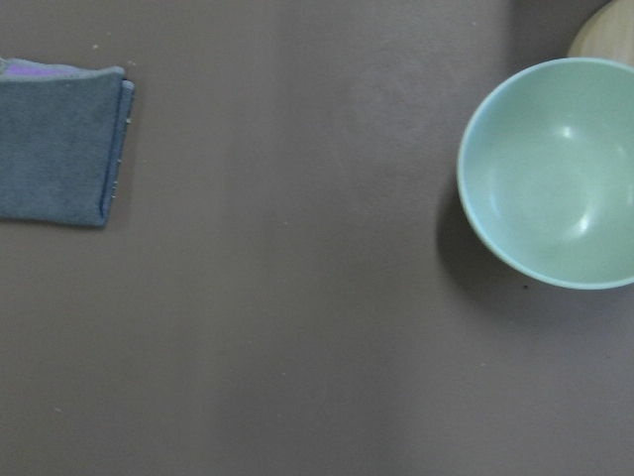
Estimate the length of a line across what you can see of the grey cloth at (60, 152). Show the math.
True span ≈ 12.6 cm
Opposite edges: (56, 221), (67, 66)
Span in the image = √((67 - 56)² + (221 - 66)²) = 155 px
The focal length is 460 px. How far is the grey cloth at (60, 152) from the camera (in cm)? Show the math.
Distance from the camera = focal length · true span / span in the image = 460 · 12.6 / 155 = 37.4 cm
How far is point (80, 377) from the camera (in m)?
0.330
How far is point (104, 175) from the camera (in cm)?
34.8
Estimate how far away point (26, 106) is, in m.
0.356
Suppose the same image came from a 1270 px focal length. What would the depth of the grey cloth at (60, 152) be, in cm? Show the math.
Distance from the camera = focal length · true span / span in the image = 1270 · 12.6 / 155 = 103.2 cm
